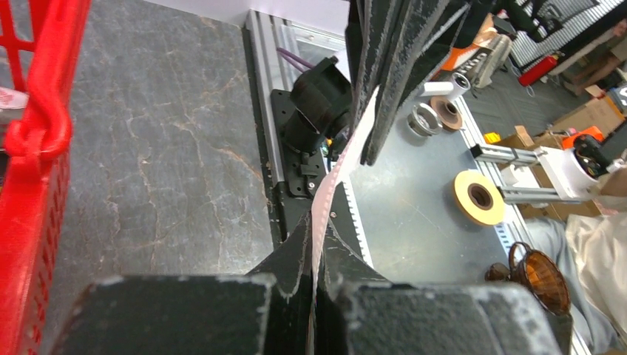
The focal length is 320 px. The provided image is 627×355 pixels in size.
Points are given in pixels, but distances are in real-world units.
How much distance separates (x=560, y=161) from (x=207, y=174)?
883 mm

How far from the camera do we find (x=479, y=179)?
659mm

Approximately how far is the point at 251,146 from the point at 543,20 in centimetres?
382.9

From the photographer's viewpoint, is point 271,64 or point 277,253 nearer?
point 277,253

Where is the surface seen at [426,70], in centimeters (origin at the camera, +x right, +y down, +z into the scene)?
(4.9, -4.9, 14.4)

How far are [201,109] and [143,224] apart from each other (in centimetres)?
19.0

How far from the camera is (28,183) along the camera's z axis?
0.415 feet

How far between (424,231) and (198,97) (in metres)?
0.428

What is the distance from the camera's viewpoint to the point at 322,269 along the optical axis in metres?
0.082

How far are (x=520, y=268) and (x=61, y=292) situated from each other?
60.9 cm

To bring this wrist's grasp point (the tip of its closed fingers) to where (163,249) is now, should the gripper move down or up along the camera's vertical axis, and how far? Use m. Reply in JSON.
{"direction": "down", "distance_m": 0.061}

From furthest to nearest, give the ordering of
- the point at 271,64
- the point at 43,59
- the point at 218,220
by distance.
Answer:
1. the point at 271,64
2. the point at 218,220
3. the point at 43,59

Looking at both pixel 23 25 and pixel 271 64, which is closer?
pixel 23 25

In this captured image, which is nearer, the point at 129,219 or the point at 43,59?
the point at 43,59

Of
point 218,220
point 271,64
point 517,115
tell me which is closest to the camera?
point 218,220

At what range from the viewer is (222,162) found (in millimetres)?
440

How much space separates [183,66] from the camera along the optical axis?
1.601 ft

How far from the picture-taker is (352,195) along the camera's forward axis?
0.519 meters

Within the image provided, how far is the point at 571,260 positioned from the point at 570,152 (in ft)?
0.890

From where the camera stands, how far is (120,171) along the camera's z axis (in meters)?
0.372

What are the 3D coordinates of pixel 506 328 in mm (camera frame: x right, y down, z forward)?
(18, 14, 30)

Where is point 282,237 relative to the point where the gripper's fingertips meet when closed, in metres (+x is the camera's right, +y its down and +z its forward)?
(-0.048, 0.063, 0.291)

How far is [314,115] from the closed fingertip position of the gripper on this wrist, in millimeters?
276

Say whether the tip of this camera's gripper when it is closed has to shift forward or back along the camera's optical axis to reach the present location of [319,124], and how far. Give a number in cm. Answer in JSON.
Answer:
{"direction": "forward", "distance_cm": 26.1}

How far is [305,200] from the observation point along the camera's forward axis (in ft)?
1.542

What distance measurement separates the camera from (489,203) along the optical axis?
63.8 cm

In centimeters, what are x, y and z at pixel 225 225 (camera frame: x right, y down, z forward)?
(-11.7, 6.0, 40.1)
